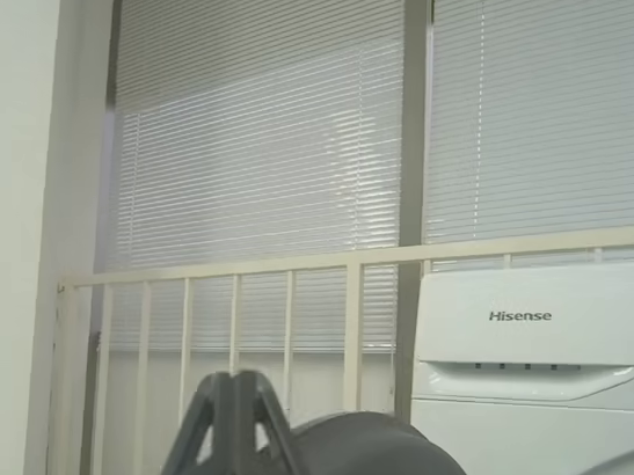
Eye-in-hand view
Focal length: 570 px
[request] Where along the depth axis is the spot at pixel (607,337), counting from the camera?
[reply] 0.512 m
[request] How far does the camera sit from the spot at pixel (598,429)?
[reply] 0.490 m
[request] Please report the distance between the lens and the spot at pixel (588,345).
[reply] 0.514 m
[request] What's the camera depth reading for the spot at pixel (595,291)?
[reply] 0.529 m
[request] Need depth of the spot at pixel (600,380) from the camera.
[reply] 0.501 m
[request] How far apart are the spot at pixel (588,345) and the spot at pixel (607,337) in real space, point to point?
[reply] 0.017 m
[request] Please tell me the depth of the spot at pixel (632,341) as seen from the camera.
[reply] 0.504 m
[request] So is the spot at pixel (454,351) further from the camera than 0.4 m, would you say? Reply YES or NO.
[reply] YES
